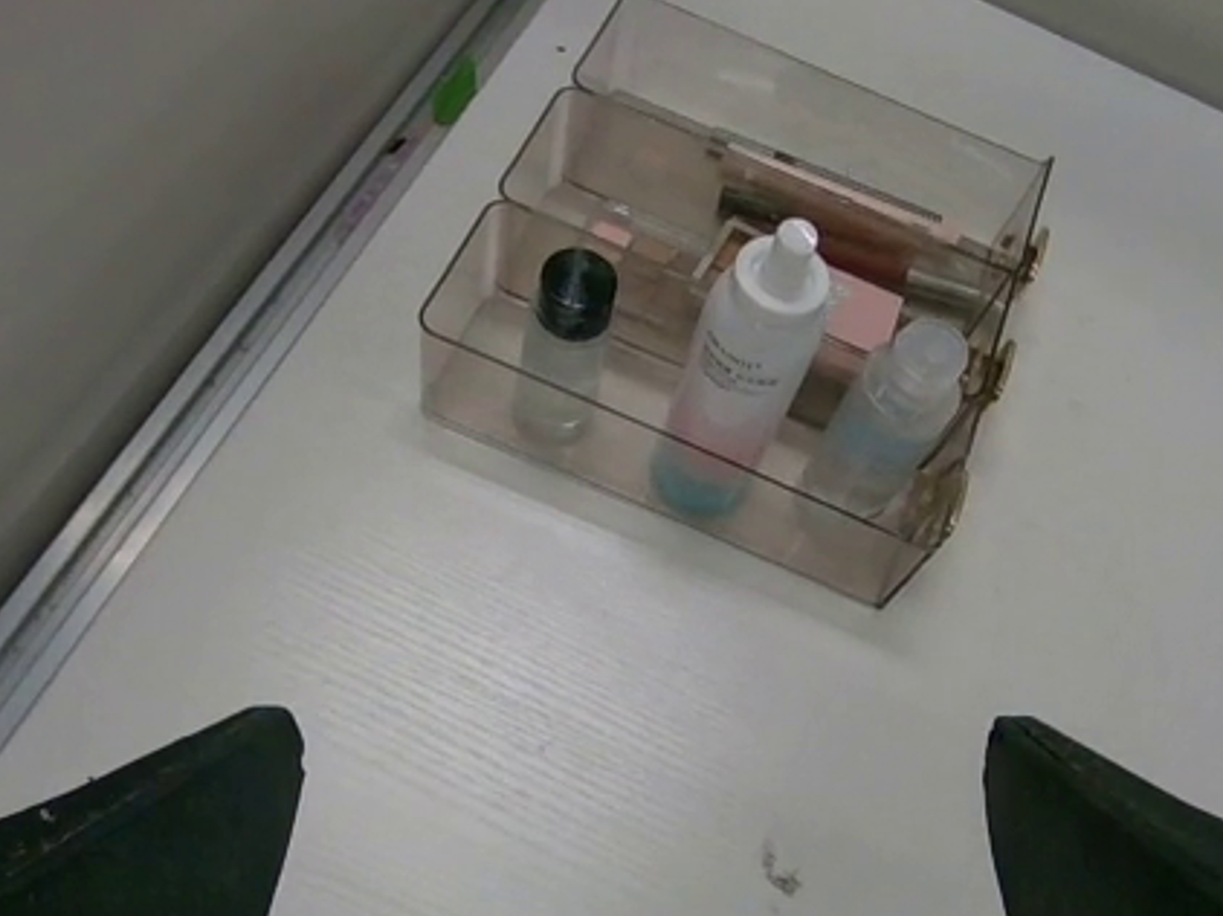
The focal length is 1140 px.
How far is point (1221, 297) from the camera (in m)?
0.619
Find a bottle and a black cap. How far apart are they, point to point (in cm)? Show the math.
Bottle: at (763, 311), depth ≈ 37.9 cm
Black cap: at (578, 294), depth ≈ 41.9 cm
Offset in the image plane ≈ 6.8 cm
Depth offset = 41.9 − 37.9 = 4.0 cm
Distance = √(offset in the image plane² + depth offset²) = √(6.8² + 4.0²) = 7.9 cm
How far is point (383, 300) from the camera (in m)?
0.519
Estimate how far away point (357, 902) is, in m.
0.408
